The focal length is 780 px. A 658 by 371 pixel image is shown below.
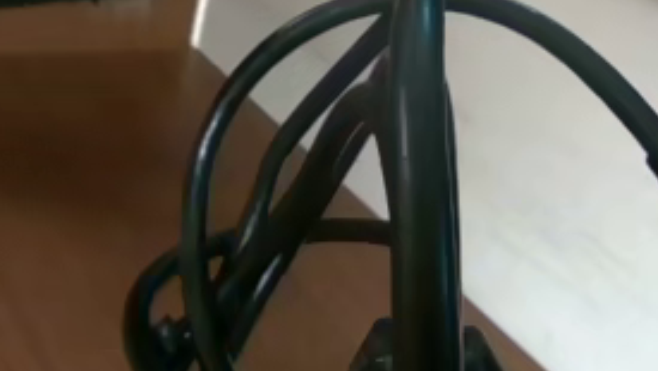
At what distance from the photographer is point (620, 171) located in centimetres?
64.9

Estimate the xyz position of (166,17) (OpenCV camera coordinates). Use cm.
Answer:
(-23.3, -24.6, 115.2)

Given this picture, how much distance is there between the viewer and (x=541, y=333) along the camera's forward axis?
0.749 metres

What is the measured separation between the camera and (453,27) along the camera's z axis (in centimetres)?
77.8

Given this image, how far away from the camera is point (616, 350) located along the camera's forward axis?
2.247 feet

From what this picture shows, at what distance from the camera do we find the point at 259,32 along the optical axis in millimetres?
1059

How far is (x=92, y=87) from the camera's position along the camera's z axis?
3.354 ft

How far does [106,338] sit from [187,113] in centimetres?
40.5

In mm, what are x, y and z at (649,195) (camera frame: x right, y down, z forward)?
(271, 9, 631)

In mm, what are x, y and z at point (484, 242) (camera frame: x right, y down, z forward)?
(160, 58, 791)

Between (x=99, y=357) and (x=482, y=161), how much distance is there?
385 mm

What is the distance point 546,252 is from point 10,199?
51.4 cm

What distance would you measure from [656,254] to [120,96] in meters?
0.679

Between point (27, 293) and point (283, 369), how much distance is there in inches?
8.70

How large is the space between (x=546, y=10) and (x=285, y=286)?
1.179ft

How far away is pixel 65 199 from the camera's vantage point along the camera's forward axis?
816mm

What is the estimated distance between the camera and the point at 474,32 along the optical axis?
75.8 centimetres

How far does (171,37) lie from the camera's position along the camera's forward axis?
117.2 cm
